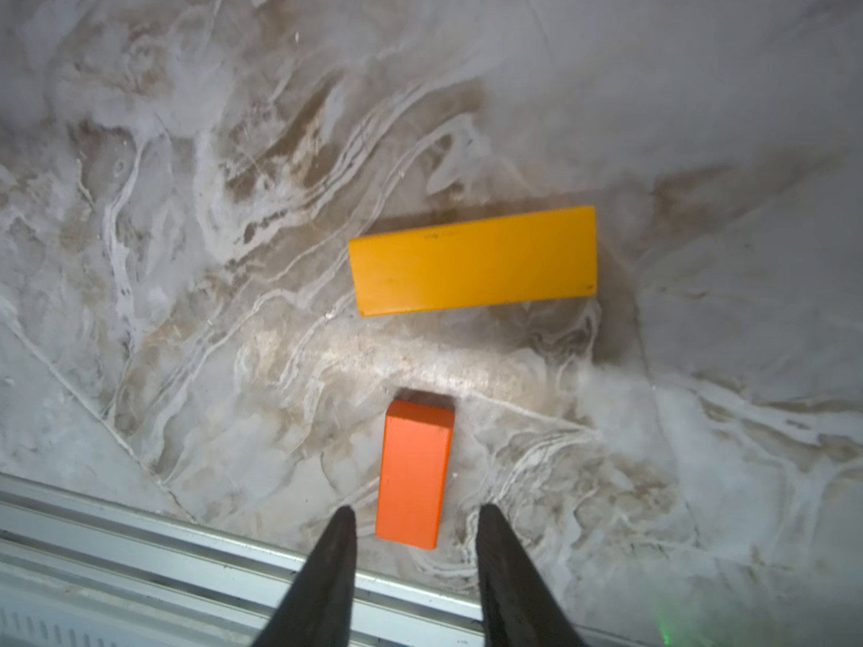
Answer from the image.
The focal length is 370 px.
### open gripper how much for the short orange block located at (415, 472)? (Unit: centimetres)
roughly 2.9 cm

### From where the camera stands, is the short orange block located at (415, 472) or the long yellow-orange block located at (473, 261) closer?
the long yellow-orange block

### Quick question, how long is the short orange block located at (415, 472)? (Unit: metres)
roughly 0.062 m

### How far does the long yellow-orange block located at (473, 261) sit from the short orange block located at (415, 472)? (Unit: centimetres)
roughly 8.9 cm

